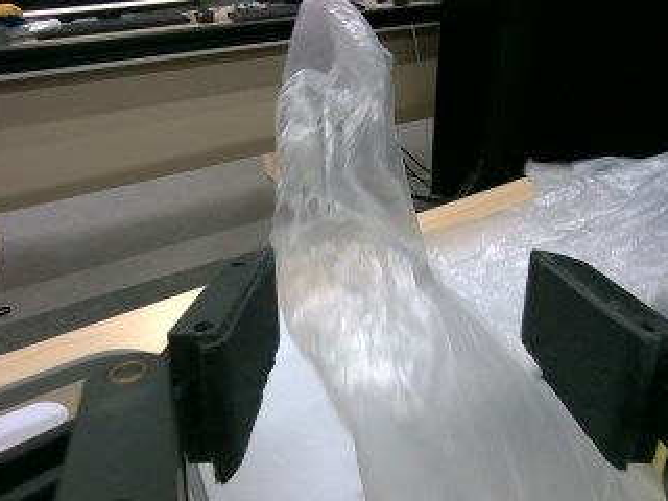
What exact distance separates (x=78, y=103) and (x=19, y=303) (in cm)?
72.6

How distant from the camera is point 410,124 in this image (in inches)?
71.05

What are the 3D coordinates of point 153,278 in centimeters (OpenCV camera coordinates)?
(-62.7, 9.9, 162.8)

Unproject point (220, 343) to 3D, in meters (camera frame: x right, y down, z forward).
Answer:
(-0.018, 0.014, 0.072)

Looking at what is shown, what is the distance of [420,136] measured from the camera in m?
1.823

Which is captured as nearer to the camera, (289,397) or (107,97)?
(289,397)

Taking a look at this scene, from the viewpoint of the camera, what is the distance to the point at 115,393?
63mm

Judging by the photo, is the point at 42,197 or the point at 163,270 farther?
the point at 163,270

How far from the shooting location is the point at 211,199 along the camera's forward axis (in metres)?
2.110

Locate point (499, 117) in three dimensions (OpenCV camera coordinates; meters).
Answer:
(0.500, -0.398, 1.328)

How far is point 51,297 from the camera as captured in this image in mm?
1576

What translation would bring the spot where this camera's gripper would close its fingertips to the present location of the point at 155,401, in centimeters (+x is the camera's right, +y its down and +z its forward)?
(-4.1, 1.2, -5.1)

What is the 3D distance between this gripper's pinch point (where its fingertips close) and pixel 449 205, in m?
0.479

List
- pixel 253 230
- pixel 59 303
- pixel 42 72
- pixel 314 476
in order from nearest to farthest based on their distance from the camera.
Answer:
pixel 314 476 → pixel 42 72 → pixel 59 303 → pixel 253 230

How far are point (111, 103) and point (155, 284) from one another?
1.976 feet

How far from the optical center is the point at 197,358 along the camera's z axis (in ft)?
0.237

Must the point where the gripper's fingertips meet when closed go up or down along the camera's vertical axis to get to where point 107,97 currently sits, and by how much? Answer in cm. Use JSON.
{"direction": "up", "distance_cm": 43.5}

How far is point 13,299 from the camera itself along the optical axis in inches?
62.26

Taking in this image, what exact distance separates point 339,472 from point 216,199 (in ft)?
6.395

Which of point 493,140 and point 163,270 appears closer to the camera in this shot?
point 493,140

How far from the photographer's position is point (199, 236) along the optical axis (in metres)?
1.850

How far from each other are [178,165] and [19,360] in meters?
1.189

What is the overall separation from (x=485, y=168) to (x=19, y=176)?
1.372m

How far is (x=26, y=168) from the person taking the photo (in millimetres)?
1304

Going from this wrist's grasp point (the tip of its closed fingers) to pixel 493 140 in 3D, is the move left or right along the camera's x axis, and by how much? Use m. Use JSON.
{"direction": "right", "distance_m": 0.484}

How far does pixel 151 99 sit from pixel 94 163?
255mm

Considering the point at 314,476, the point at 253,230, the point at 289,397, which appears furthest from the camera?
the point at 253,230
